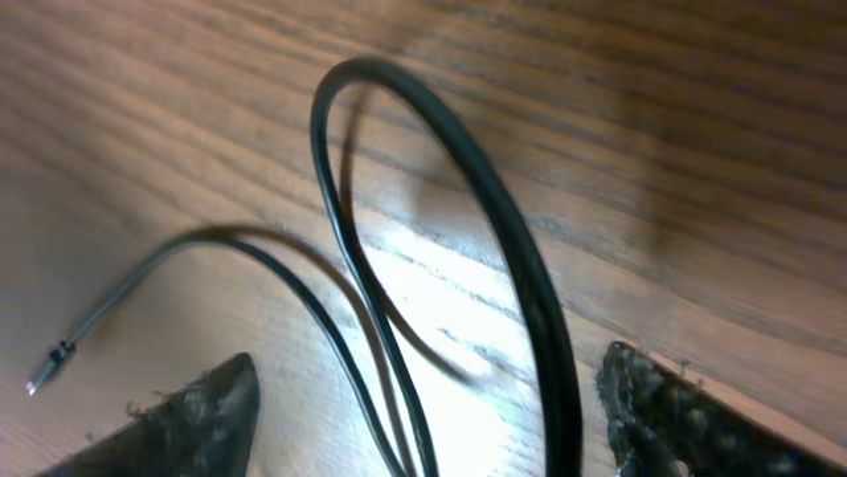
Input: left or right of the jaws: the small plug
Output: left
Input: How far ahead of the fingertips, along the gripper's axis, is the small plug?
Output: 4.0in
